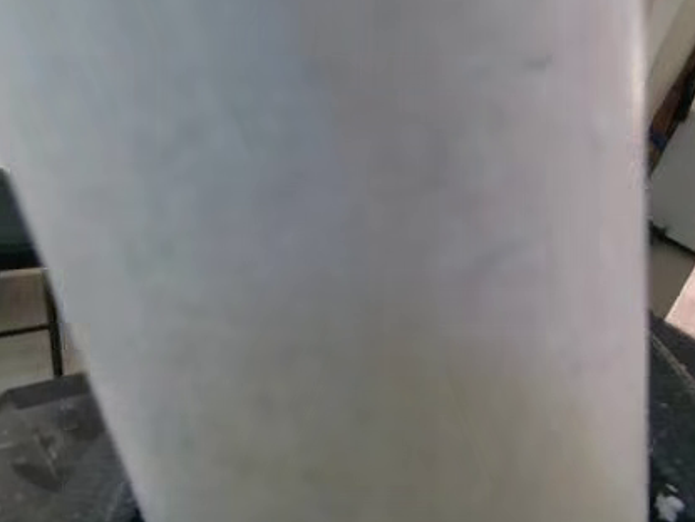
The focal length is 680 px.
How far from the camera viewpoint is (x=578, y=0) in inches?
1.74

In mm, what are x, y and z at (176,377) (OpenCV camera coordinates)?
(-14, 9, 55)

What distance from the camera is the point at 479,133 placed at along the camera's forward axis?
45 mm

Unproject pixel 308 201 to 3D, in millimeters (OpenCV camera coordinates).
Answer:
(-3, -4, 46)

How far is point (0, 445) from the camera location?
30.0cm

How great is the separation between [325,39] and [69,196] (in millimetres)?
22

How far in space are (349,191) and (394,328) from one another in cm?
1.1

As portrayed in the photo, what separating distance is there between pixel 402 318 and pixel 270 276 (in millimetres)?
10

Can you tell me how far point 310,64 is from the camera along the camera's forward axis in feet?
0.138

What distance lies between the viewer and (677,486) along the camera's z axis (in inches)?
2.52

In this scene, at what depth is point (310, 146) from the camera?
1.74 inches

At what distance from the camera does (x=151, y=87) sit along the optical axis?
1.74 inches

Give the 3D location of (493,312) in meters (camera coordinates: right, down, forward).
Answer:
(0.011, 0.004, 0.050)

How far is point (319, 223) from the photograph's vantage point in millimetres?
46

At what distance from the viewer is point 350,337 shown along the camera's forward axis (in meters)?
0.050

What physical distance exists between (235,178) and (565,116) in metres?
0.023
